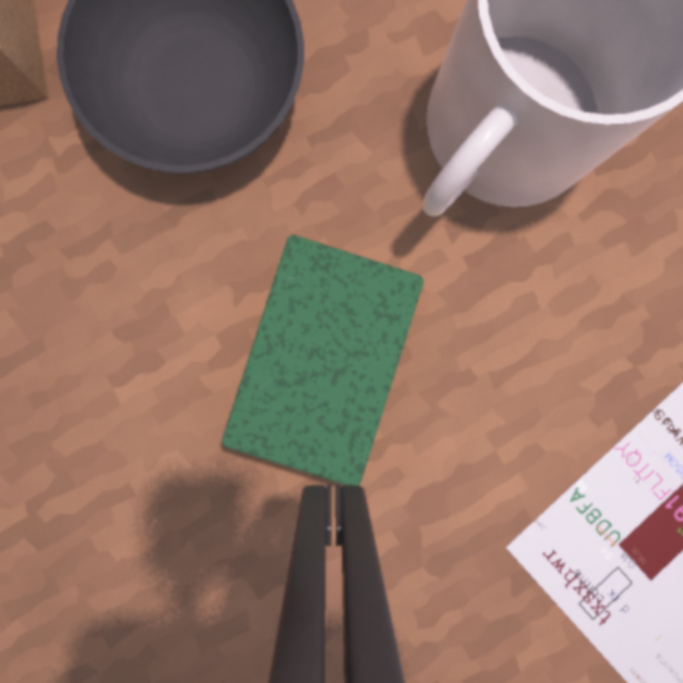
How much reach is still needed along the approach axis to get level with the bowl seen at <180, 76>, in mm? 180
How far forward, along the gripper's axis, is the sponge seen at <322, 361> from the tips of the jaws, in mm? 99
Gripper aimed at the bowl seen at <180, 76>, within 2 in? No
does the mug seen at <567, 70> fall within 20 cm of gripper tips No
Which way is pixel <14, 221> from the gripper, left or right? left
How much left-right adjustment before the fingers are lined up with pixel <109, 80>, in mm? 107 to the left
